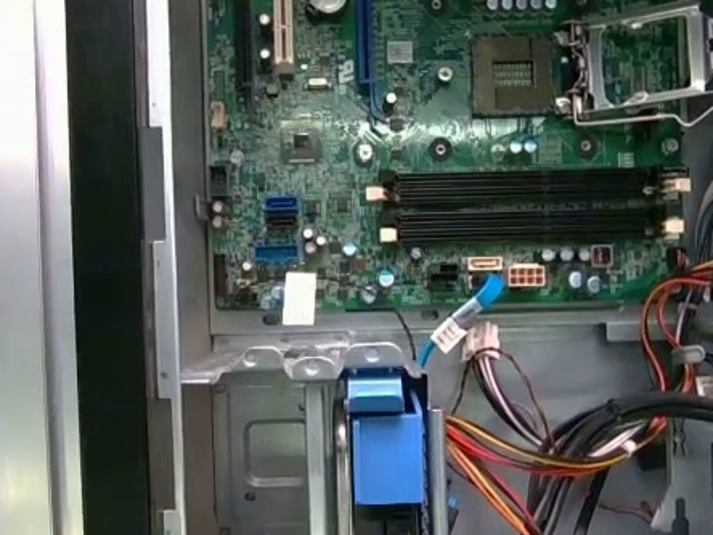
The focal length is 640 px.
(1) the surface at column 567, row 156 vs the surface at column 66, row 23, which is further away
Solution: surface at column 567, row 156
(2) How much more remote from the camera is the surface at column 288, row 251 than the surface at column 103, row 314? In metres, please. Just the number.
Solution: 0.154
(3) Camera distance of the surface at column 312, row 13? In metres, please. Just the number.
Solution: 0.329
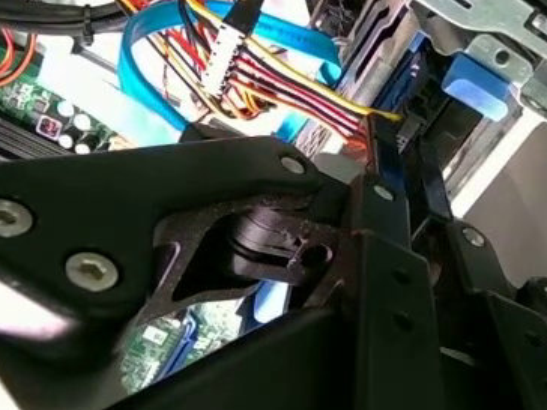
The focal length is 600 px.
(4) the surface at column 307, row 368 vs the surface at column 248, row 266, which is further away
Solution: surface at column 248, row 266
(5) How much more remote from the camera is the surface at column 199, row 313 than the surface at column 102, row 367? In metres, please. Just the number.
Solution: 0.298
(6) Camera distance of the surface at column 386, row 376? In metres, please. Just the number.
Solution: 0.072
